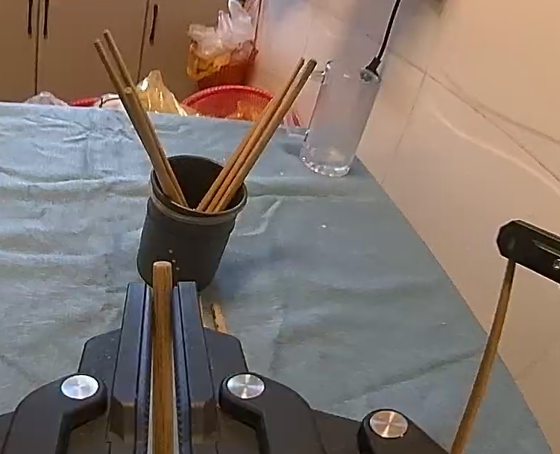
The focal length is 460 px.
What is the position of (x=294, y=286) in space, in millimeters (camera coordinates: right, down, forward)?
(16, 60, 462)

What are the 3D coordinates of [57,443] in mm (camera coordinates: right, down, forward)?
(-32, 35, 60)

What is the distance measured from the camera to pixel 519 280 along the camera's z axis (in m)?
0.58

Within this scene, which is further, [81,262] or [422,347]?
[422,347]

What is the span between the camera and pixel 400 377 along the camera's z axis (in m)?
0.41

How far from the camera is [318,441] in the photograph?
0.07 metres

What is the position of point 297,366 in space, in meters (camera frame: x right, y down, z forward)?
(0.019, 0.119, 0.383)

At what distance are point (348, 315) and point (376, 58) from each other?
55.9 centimetres

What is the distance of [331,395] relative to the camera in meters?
0.37

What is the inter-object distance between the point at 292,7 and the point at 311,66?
36.39 inches

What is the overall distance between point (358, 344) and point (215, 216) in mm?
189

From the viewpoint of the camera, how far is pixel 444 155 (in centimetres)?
72.0

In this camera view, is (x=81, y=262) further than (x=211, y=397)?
Yes

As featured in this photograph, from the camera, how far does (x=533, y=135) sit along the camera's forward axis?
55.5 cm

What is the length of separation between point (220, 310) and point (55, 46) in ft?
4.38

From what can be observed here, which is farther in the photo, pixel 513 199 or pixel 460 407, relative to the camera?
pixel 513 199

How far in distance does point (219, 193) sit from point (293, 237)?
0.16 meters

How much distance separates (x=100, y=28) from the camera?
134.6 centimetres

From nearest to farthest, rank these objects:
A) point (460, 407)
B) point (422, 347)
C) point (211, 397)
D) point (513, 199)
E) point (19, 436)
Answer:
1. point (19, 436)
2. point (211, 397)
3. point (460, 407)
4. point (422, 347)
5. point (513, 199)

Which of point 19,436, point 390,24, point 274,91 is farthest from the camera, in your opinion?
point 274,91

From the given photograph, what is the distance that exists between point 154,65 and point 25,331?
1376mm

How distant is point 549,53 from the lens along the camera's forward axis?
0.51 m

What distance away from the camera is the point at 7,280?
0.34 meters
